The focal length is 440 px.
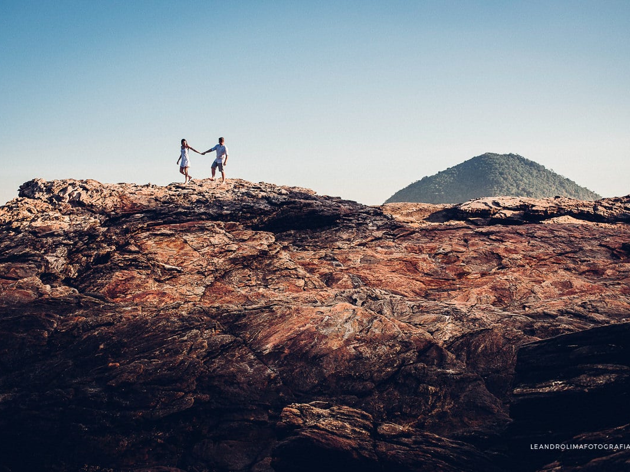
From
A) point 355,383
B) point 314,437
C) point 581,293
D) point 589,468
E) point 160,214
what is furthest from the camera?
point 160,214

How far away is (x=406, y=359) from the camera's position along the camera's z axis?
549 inches

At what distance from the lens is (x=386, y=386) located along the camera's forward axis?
13256mm

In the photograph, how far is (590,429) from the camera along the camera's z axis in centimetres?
1020

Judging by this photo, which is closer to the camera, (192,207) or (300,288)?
(300,288)

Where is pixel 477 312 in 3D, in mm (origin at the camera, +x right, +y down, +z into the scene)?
(5883, 2755, 15866)

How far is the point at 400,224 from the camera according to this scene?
872 inches

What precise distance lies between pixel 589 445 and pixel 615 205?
17907mm

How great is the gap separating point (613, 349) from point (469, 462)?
5074 mm

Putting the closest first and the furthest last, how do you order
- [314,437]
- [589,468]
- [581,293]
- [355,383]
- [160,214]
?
[589,468] < [314,437] < [355,383] < [581,293] < [160,214]

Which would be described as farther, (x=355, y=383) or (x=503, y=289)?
(x=503, y=289)

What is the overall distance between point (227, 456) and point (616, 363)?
34.2ft

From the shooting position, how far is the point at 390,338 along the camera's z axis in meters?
14.5

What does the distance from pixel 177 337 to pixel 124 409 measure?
278 cm

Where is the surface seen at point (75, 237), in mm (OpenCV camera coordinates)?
(-10517, 80, 19431)

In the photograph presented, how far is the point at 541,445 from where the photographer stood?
34.2ft

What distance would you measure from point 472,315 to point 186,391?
9.94 metres

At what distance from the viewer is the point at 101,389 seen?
1297 centimetres

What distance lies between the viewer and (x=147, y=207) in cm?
2147

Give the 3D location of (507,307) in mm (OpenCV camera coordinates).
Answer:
(7105, 2655, 16161)

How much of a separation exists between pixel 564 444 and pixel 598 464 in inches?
59.4

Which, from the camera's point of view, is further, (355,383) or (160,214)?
(160,214)

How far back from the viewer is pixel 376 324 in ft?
49.4
